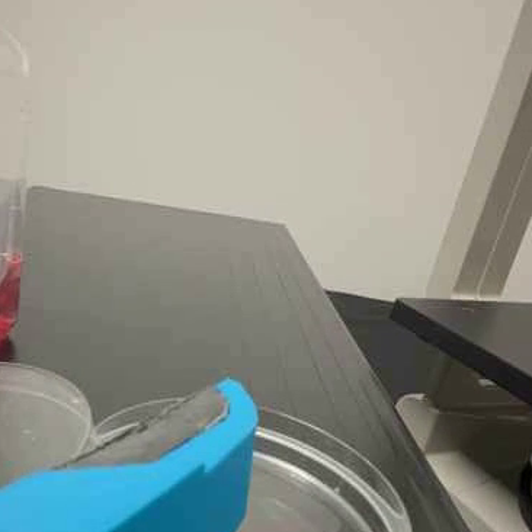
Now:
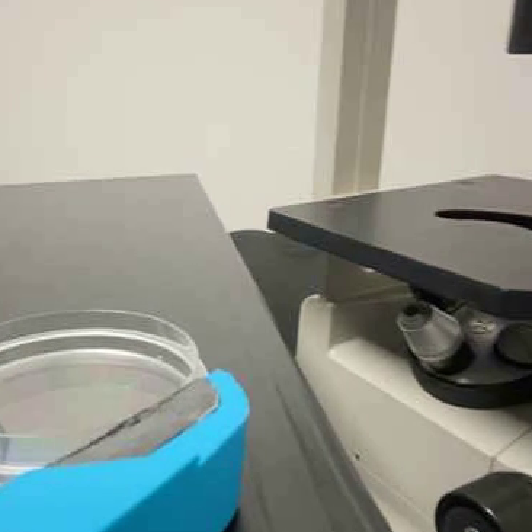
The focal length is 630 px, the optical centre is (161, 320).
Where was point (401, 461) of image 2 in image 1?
out of view
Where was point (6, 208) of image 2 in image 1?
[95, 222]
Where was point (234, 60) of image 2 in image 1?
[327, 110]
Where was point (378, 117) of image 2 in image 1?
[521, 222]
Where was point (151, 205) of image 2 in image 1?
[246, 253]
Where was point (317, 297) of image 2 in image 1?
[419, 398]
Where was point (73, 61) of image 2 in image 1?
[167, 77]
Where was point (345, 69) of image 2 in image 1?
[501, 167]
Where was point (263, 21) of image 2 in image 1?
[365, 78]
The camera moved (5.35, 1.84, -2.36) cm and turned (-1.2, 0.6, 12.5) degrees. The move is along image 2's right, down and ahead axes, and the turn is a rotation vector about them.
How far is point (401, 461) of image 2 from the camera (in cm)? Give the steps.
In image 1: out of view, so can't triangulate
Depth by eye ≈ 34.2 cm
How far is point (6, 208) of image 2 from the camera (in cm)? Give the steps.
In image 1: (95, 222)
Lens distortion: small
Corrected for the turn = (95, 222) rotated by (1.2, -0.6, -12.5) degrees = (67, 226)
Disparity in x = 67 - 6 = 61 px
Pixels from centre = 67 - 161 = -94 px
Depth = (focal length × move right - pixels from centre × move ahead) / disparity = (630 × 5.35 - (-94) × (-2.36)) / 61 = (3370.5 - 221.84) / 61 = 3148.66 / 61 = 51.6 cm
